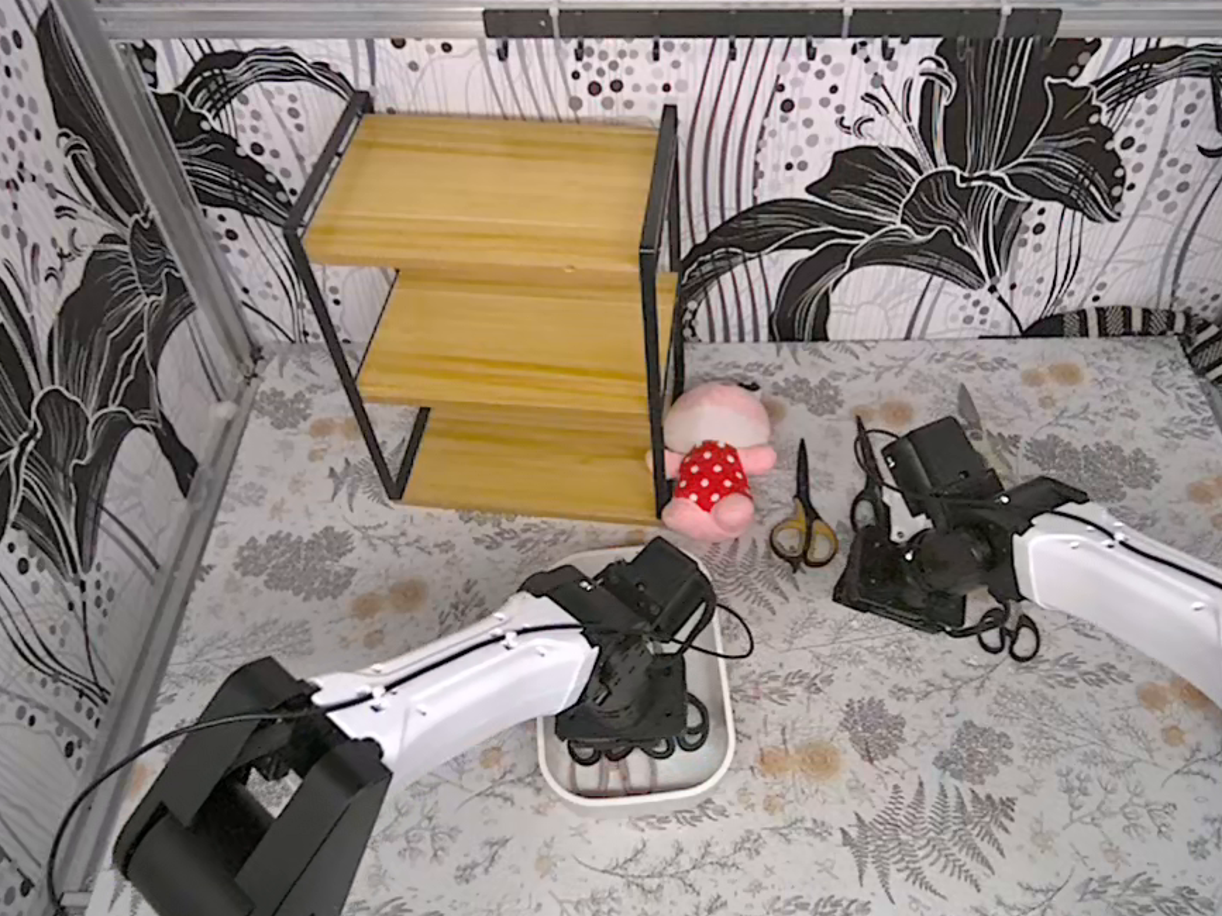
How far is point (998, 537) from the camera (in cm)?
67.1
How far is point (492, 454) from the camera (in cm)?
111.4
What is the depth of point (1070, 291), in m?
1.23
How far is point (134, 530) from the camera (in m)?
1.05
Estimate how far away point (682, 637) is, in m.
0.75
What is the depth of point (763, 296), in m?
1.23
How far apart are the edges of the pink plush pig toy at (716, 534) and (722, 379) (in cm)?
16.6
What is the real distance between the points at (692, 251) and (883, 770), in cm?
60.0
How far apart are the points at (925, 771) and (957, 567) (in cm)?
28.8
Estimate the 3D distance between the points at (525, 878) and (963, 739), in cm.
40.0
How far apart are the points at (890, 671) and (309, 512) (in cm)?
61.8
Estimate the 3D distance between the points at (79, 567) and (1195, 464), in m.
1.14
